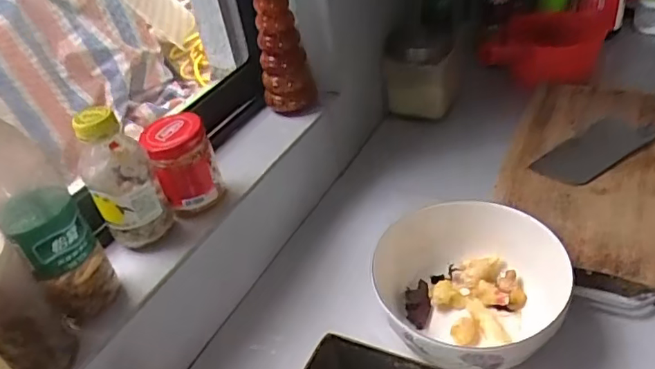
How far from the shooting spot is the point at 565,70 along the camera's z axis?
1.032 metres

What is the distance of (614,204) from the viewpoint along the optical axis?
2.220 feet

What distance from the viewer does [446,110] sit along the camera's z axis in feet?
3.061

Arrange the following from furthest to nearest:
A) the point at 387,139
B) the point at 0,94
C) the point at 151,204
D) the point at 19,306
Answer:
the point at 0,94 → the point at 387,139 → the point at 151,204 → the point at 19,306

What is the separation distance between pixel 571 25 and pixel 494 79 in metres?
0.288

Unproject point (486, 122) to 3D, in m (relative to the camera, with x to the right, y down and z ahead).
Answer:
(0.294, -0.115, 0.968)

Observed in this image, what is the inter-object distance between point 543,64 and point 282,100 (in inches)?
21.43

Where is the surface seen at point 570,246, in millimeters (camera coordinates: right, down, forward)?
(300, 76, 637)

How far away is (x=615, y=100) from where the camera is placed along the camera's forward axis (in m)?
0.885

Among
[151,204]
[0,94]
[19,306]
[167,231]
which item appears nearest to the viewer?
[19,306]

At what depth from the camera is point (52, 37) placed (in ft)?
8.356

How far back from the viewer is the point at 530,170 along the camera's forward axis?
760mm

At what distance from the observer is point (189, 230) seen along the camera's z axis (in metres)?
0.605

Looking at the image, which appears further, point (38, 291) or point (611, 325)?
point (611, 325)

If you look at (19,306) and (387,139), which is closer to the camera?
(19,306)

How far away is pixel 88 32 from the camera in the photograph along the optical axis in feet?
8.652

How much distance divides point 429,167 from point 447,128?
8.4 cm

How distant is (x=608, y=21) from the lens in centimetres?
110.9

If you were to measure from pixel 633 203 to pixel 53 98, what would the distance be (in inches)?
98.05

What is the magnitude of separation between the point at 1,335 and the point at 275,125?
42.9cm

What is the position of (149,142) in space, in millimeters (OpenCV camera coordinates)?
(-183, -44, 573)

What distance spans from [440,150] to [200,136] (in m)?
0.487
